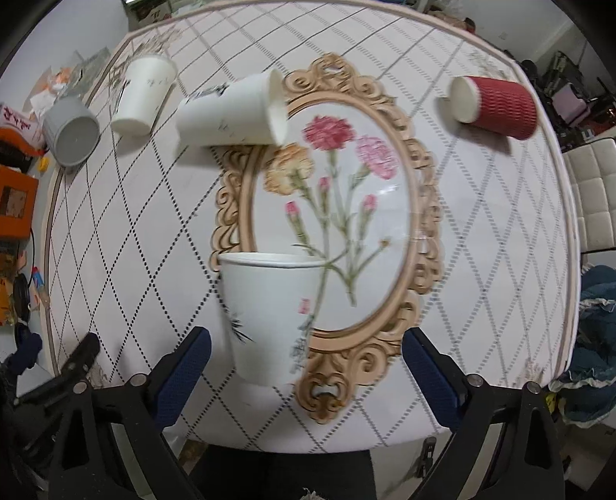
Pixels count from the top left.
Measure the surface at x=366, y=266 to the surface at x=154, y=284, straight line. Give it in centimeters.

20.3 cm

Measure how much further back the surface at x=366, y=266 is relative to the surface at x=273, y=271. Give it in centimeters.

7.6 cm

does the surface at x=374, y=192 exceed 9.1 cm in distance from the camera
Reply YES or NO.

YES

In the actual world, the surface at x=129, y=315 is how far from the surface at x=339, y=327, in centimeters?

21.7 cm

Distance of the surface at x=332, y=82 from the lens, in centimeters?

22.6 cm

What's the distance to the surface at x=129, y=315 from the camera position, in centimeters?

19.5 cm

